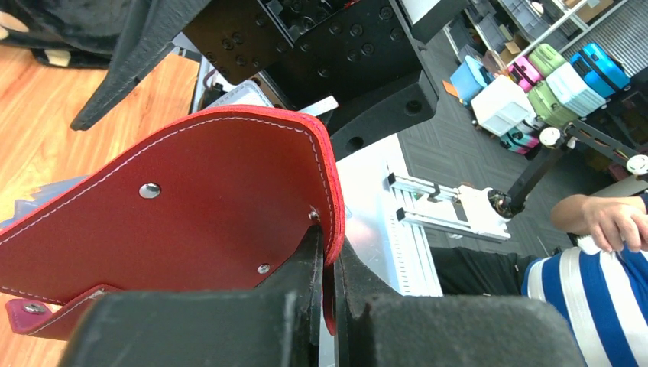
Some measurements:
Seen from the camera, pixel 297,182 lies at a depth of 12.3 cm.
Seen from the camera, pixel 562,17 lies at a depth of 357.1 cm.
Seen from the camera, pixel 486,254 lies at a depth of 106.3 cm.
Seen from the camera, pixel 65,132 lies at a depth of 51.7 cm.
